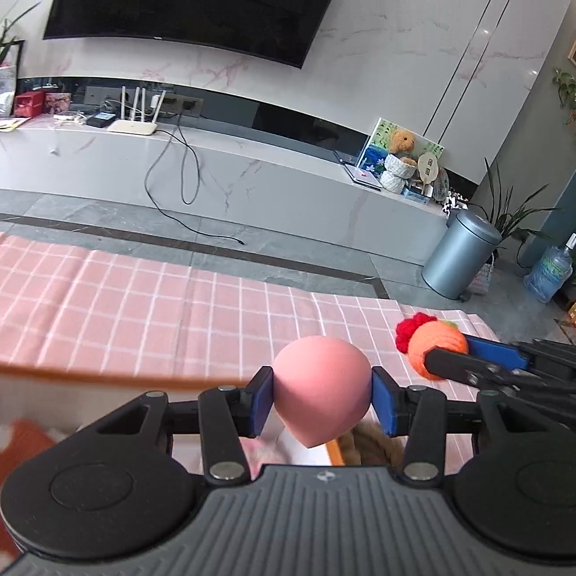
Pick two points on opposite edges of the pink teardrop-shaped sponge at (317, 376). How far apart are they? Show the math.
True size ≈ 4.5 cm
Edges: (300, 338), (344, 432)
Size in pixels = sqrt((344 - 300)^2 + (432 - 338)^2) = 104 px
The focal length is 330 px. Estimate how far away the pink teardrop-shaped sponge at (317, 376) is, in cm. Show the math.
Distance = focal length * true size / size in pixels = 330 * 4.5 / 104 = 14.3 cm
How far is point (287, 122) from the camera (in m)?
1.354
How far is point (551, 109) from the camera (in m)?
1.433
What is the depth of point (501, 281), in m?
2.082
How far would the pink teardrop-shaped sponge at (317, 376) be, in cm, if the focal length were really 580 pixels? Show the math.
Distance = focal length * true size / size in pixels = 580 * 4.5 / 104 = 25.1 cm
